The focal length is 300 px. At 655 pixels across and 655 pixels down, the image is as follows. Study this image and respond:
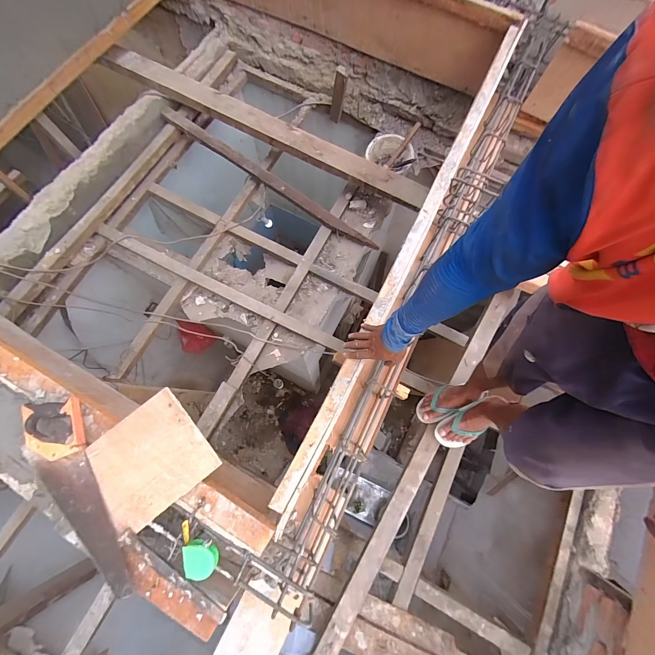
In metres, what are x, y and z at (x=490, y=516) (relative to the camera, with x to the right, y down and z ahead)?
(0.884, 1.027, 1.610)

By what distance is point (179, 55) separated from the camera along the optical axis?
2.045 meters

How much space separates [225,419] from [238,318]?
0.476 meters

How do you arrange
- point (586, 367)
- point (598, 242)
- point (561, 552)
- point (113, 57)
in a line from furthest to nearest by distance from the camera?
point (113, 57) > point (561, 552) > point (586, 367) > point (598, 242)

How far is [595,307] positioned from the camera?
0.918ft

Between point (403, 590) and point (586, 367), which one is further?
point (403, 590)

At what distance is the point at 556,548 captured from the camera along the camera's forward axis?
1134mm

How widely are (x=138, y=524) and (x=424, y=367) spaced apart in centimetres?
119.8

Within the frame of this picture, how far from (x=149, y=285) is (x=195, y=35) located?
64.33 inches

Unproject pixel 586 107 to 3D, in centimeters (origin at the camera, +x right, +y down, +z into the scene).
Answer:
(15.7, -13.3, 17.9)

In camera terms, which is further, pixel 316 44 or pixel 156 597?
pixel 316 44

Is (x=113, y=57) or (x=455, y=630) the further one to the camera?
(x=113, y=57)

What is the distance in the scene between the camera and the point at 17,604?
113.9 centimetres

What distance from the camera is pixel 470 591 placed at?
1.609m

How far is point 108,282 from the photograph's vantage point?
1.882 meters

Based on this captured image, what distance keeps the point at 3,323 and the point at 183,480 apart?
945 mm

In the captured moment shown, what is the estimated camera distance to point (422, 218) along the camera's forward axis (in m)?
0.861

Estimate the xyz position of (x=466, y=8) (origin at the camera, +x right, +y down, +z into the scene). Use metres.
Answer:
(0.563, -1.295, 1.201)

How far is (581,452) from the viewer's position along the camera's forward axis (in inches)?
20.65

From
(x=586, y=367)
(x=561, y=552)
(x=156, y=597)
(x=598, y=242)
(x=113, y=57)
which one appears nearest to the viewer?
(x=598, y=242)

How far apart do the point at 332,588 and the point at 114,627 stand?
1187 millimetres

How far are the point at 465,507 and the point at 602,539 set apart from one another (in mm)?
897

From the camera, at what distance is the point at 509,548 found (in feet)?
4.560
